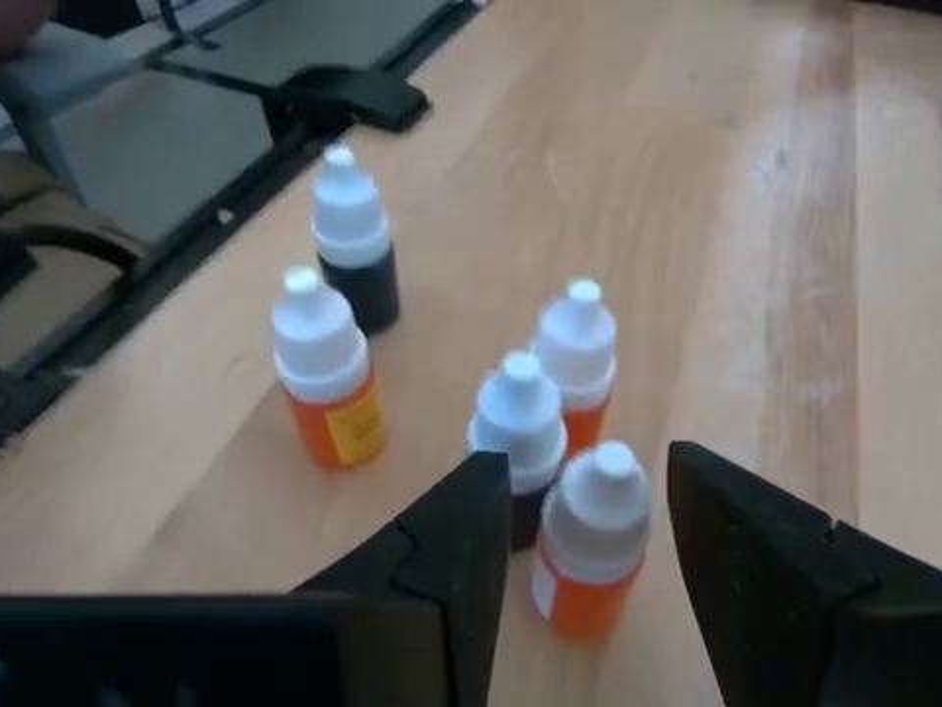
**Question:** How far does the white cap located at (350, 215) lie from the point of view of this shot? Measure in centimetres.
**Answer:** 14.3

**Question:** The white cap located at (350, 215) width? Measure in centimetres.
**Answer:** 1.6

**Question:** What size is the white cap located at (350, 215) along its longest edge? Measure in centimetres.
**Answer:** 2.7

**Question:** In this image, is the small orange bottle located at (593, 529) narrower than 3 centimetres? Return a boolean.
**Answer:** true

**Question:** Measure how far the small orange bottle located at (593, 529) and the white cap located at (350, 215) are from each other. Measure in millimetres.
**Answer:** 89

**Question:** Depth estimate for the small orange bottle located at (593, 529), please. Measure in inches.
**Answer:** 3.9

